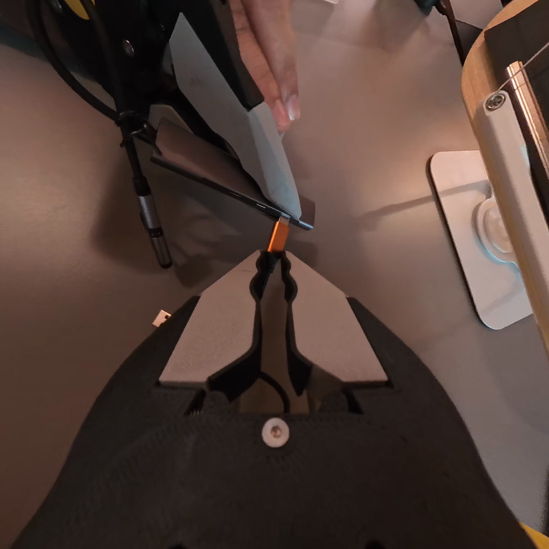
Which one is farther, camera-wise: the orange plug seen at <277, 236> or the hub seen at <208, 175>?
orange plug
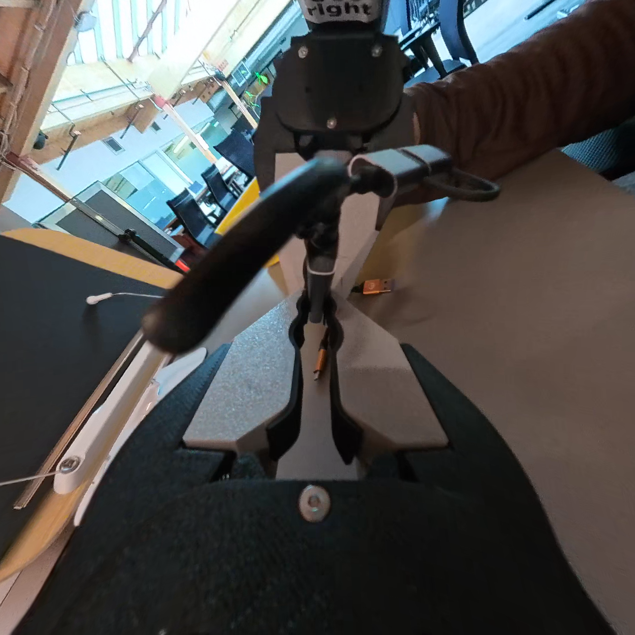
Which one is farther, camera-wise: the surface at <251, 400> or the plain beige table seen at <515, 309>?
plain beige table seen at <515, 309>
